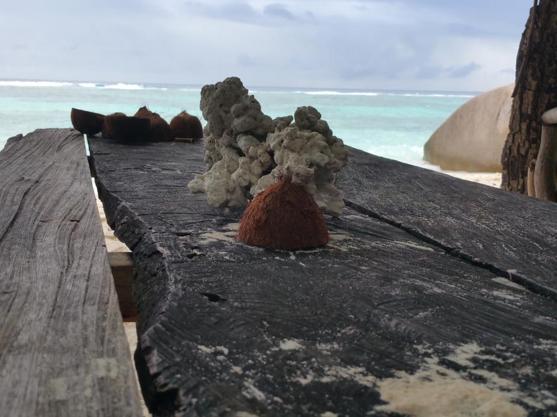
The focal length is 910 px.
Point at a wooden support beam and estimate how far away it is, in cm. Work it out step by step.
Location: (123, 282)
Endpoints: (119, 252), (130, 321)
Span in the image = sqrt((130 - 119)^2 + (321 - 252)^2) = 70 px
Real span ≈ 9.0 cm
Distance = focal length * real span / span in the image = 910 * 9.0 / 70 = 117.0 cm
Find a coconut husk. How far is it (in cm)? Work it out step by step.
Location: (283, 219)
Endpoints: (242, 217), (325, 223)
Span in the image = sqrt((325 - 242)^2 + (223 - 217)^2) = 83 px
Real span ≈ 10.3 cm
Distance = focal length * real span / span in the image = 910 * 10.3 / 83 = 112.9 cm
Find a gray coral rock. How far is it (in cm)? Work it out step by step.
Location: (265, 150)
Endpoints: (204, 130), (338, 170)
Span in the image = sqrt((338 - 204)^2 + (170 - 130)^2) = 140 px
Real span ≈ 19.2 cm
Distance = focal length * real span / span in the image = 910 * 19.2 / 140 = 124.8 cm
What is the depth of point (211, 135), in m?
1.343
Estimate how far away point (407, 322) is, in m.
0.942
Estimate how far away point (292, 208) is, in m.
1.109
